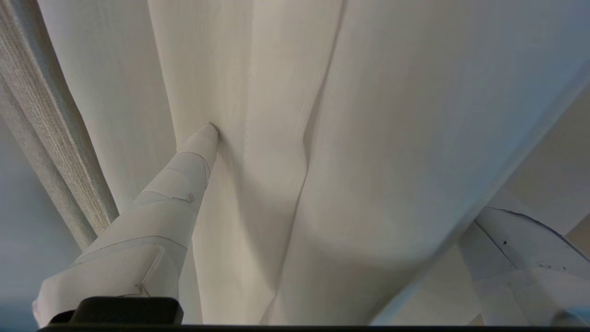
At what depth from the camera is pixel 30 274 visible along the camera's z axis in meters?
0.72

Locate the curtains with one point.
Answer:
(368, 115)

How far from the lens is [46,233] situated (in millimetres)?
666

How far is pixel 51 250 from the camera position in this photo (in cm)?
70.1

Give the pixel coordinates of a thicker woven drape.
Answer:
(46, 138)

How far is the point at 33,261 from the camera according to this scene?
2.302ft

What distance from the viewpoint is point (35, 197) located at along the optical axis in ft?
1.99
